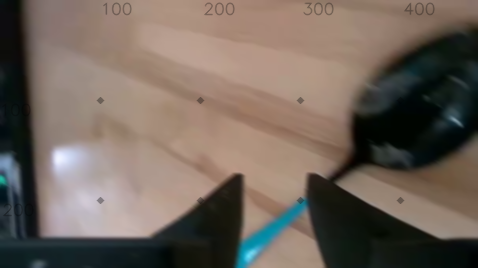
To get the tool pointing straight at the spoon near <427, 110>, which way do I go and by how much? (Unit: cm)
6.4 cm right; 3.2 cm up
